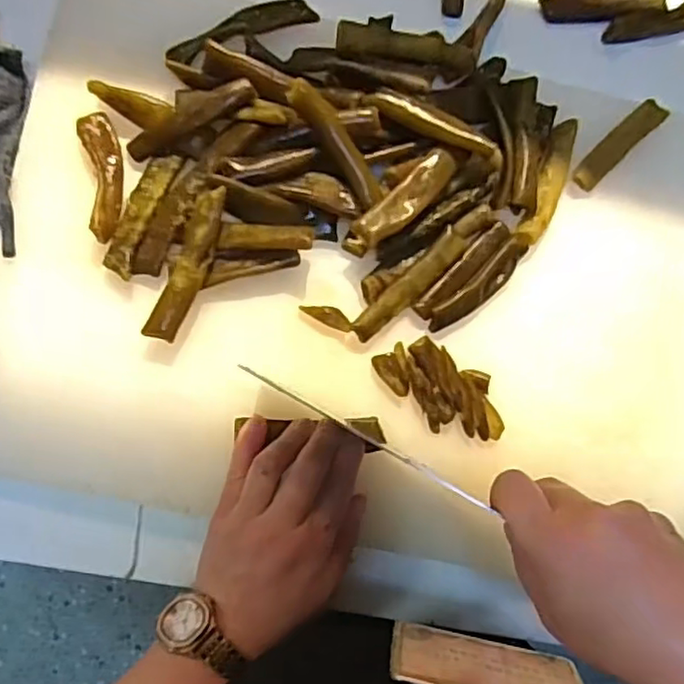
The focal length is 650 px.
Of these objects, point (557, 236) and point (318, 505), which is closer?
point (318, 505)

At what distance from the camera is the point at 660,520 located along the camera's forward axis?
291mm

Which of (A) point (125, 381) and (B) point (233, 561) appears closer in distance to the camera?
(B) point (233, 561)

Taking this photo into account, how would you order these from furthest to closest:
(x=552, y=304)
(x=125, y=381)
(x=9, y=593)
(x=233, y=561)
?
(x=9, y=593) → (x=552, y=304) → (x=125, y=381) → (x=233, y=561)

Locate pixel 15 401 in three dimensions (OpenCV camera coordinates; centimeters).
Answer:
(-19.7, 3.8, 38.7)

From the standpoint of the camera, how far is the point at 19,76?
1.410ft

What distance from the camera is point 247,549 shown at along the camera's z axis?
341 mm

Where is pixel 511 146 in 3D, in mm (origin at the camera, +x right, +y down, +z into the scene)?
(105, -116, 434)

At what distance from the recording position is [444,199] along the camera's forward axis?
0.423m

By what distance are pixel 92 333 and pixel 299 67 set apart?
209 millimetres

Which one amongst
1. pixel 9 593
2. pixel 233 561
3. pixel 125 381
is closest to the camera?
pixel 233 561

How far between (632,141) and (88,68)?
0.356 meters

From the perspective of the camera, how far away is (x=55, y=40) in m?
0.448

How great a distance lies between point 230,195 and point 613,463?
294 mm

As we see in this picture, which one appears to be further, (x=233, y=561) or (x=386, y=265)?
(x=386, y=265)

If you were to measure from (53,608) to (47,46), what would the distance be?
1062 mm

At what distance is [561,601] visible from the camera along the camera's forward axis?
27.3 centimetres

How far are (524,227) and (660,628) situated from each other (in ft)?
0.853

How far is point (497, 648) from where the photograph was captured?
1.007 ft

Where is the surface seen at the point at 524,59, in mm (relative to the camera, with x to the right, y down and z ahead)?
(126, -189, 493)

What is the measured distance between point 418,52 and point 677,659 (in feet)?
1.233

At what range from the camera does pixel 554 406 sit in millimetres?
423

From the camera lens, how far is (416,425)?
404 mm
